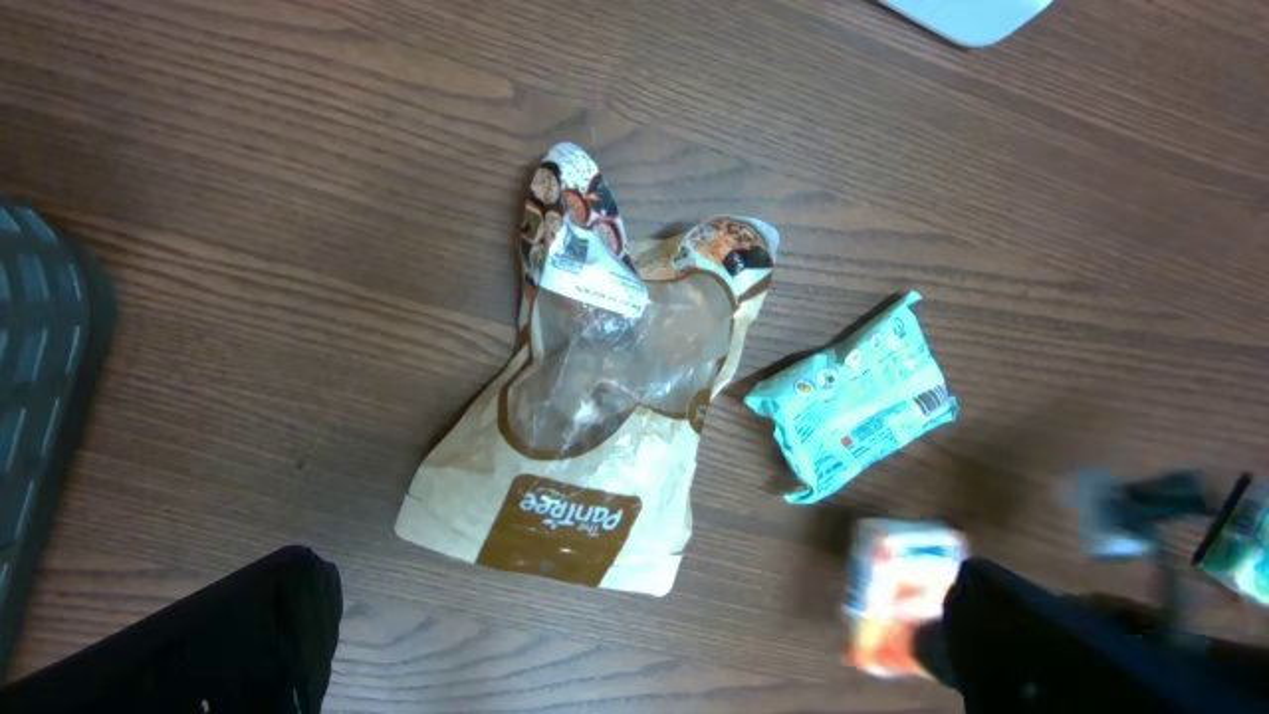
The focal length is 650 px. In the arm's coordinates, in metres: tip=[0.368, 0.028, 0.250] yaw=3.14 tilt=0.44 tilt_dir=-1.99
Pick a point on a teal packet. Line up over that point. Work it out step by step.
Teal packet: at (857, 399)
Where the gripper would land: (547, 404)
Offset right in the picture ≈ 0.168 m
Offset up in the picture ≈ -0.001 m
Picture right, in the arm's axes = (cos(yaw), sin(yaw)) = (cos(3.14), sin(3.14)) = (-1.000, 0.002)
Picture up, in the arm's axes = (-sin(yaw), cos(yaw)) = (-0.002, -1.000)
Move = offset right × picture right + offset up × picture up = 0.168 × (-1.000, 0.002) + (-0.001) × (-0.002, -1.000) = (-0.168, 0.001) m
Goal = tip + move = (0.368, 0.028) + (-0.168, 0.001) = (0.200, 0.029) m
Length of the move = √((-0.168)² + 0.001²) = 0.168 m
Lined up to begin with (within 0.02 m)? 0.168 ≥ 0.02, so no
